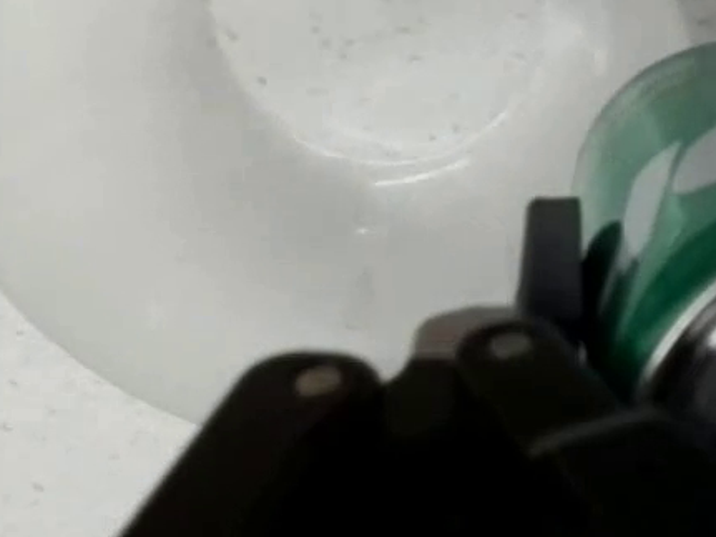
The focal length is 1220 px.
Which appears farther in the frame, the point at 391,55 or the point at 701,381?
the point at 391,55

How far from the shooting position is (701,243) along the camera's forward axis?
0.13 meters

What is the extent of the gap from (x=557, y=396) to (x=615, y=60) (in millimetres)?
247

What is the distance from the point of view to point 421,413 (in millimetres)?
124

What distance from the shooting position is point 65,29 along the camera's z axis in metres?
0.35

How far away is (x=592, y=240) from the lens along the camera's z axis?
0.16 meters

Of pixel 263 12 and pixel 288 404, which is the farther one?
pixel 263 12

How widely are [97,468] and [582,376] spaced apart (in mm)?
394

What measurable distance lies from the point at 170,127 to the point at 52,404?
0.468 feet

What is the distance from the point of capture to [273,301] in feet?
1.26

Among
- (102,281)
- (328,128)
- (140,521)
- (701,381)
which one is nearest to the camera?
(140,521)

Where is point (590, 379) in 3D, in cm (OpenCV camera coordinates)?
(2.2, 1.1, 11.7)

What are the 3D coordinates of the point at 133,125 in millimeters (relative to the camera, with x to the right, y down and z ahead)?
(-64, -42, 370)

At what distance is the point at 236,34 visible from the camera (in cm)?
38.4

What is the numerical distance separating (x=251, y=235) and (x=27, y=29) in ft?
0.30

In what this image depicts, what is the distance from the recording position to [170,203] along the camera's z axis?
0.38m

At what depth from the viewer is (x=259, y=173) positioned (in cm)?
39.4

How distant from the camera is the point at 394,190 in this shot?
1.303ft

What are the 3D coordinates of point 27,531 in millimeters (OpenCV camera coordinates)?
(-124, 100, 515)

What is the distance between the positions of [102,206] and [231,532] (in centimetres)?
26.9

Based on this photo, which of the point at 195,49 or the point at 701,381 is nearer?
the point at 701,381

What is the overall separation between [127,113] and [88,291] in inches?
2.10

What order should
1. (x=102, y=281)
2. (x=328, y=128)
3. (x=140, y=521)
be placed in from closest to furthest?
(x=140, y=521)
(x=102, y=281)
(x=328, y=128)
